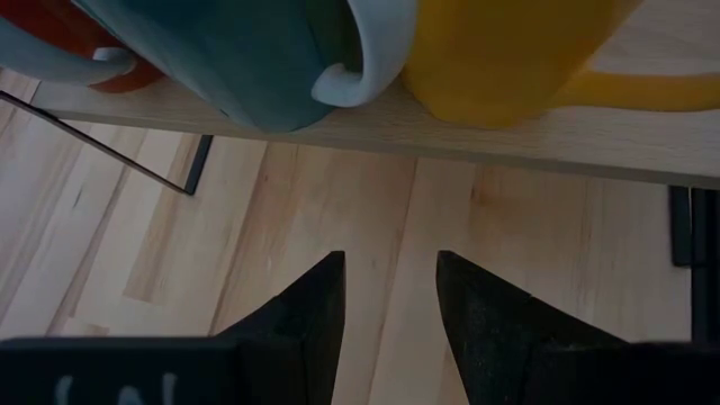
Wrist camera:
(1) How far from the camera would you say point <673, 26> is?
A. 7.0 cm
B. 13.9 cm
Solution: B
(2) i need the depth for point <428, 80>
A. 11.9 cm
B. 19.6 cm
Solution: A
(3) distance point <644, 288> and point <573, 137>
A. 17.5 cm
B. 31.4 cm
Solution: A
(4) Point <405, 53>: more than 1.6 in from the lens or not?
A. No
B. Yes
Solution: B
